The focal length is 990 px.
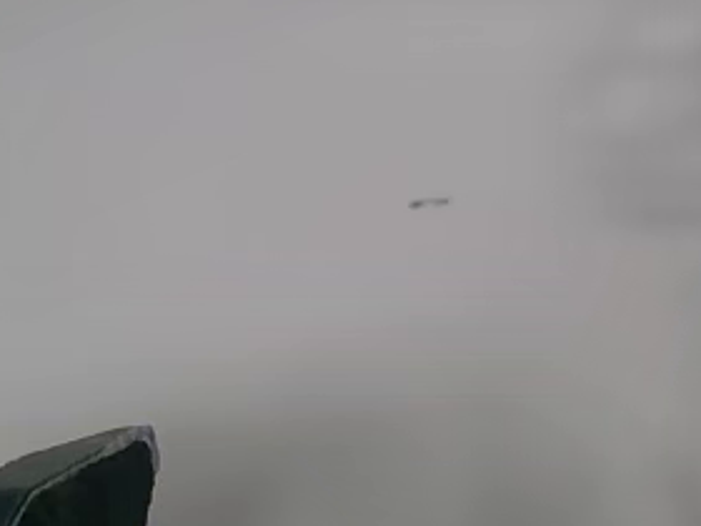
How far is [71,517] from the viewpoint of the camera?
0.264 feet

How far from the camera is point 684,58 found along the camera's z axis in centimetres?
25.9

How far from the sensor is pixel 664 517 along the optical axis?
0.166 metres

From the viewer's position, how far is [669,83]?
0.254 metres
